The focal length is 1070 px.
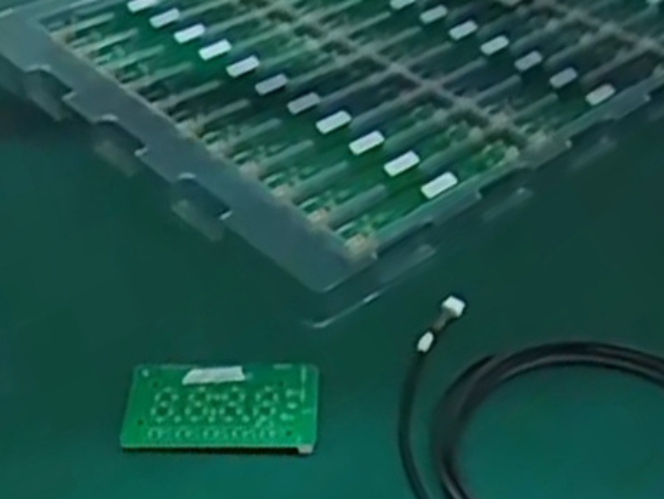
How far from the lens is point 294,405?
596 millimetres

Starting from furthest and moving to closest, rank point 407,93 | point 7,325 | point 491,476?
point 407,93 → point 7,325 → point 491,476

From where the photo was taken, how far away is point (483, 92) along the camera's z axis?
824mm

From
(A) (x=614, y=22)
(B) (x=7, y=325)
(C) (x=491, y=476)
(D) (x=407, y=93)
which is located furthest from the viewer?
(A) (x=614, y=22)

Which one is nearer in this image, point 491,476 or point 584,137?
point 491,476

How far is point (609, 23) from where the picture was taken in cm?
91.7

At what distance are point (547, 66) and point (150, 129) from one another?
1.074ft

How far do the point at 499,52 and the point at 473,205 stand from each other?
0.233m

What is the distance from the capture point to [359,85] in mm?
849

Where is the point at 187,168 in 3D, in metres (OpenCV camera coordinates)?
(-0.100, -0.057, 0.744)

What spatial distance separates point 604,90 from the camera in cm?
84.3

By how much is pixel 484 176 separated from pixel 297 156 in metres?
0.135

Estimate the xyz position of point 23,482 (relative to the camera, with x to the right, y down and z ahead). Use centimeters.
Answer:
(-15.9, 12.0, 55.5)

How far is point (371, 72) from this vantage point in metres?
0.864

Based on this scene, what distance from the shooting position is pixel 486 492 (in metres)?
0.552

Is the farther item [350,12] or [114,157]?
[350,12]

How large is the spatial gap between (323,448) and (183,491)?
0.255 feet

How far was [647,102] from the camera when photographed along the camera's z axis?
2.610ft

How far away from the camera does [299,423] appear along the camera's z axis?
589 millimetres

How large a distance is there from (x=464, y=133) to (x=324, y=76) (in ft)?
0.437

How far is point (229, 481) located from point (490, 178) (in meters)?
0.293

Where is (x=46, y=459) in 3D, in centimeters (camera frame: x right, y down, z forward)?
(-15.1, 11.1, 57.0)
